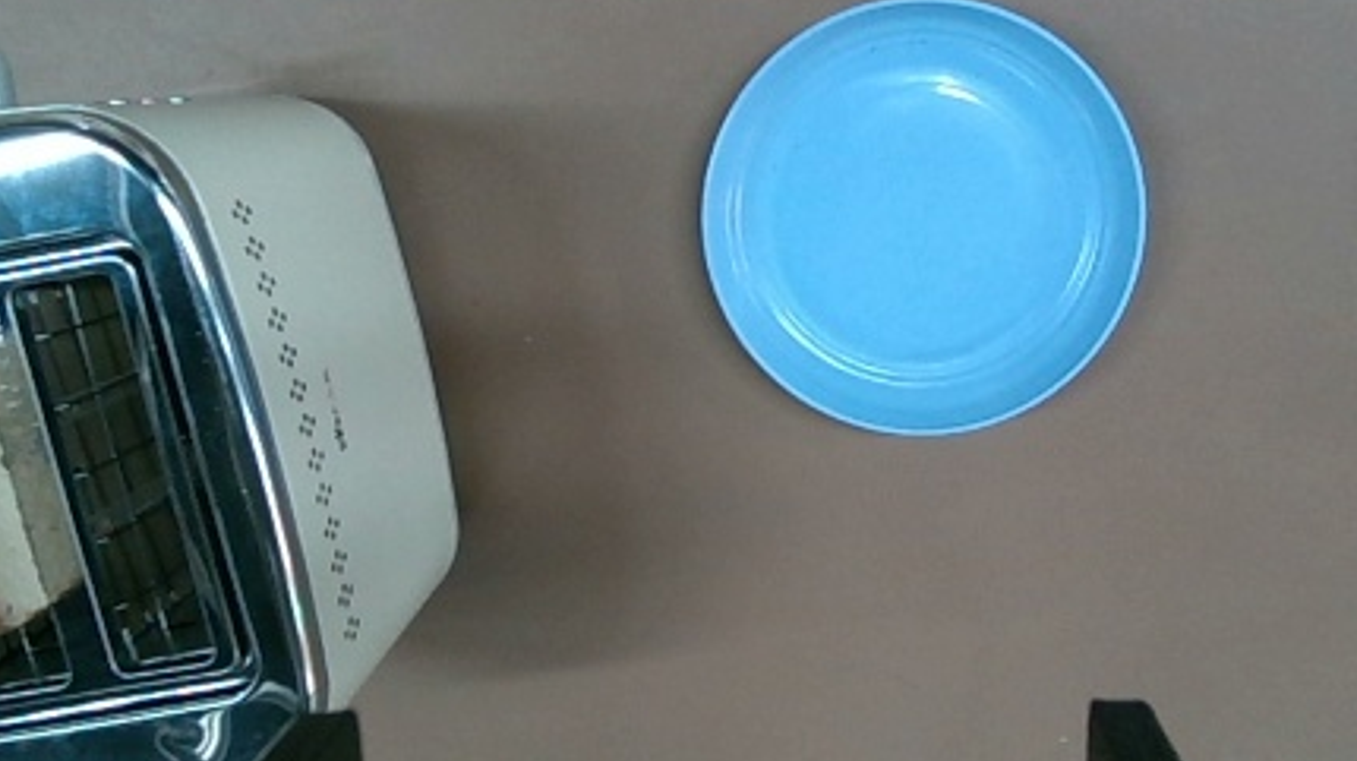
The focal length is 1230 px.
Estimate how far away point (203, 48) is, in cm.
56.5
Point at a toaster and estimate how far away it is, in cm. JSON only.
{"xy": [175, 273], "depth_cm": 39.8}
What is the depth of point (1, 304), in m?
0.399
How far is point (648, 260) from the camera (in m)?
0.579
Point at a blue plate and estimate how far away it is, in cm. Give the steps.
Pixel: (923, 184)
Edge pixels: (705, 216), (1143, 216)
Apparent span = 1143 - 705 = 438 px
Physical span: about 19.9 cm
Distance = focal length * physical span / apparent span = 1230 * 19.9 / 438 = 55.9 cm
